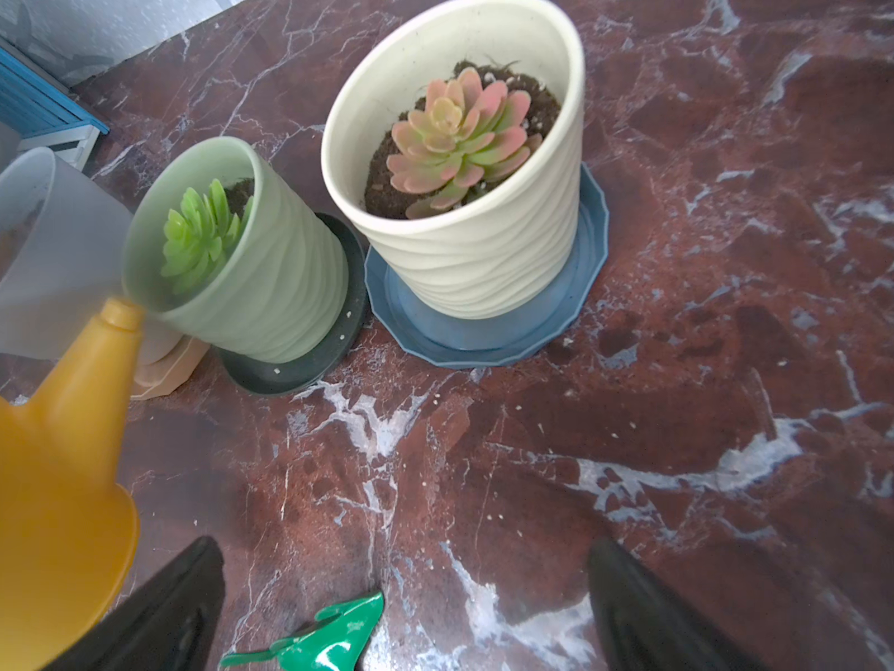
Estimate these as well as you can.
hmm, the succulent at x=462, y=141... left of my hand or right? Right
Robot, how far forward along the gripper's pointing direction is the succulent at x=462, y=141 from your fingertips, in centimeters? 11 cm
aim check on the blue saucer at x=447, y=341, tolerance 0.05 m Yep
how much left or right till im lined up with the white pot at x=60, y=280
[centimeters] Left 20 cm
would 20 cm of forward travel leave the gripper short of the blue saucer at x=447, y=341 Nope
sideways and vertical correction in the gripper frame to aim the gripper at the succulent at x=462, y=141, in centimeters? Right 2 cm; up 9 cm
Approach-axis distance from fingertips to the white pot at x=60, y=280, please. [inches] 6 in
